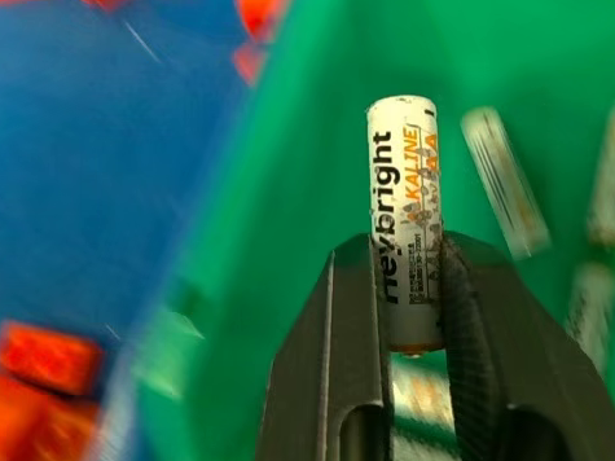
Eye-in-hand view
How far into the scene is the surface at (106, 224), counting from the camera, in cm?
22.6
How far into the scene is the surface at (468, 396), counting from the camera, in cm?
7.0
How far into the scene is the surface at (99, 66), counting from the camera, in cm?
25.2
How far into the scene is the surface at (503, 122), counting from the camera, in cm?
20.0
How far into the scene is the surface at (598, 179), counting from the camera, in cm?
18.8
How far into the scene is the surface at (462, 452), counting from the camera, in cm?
7.3
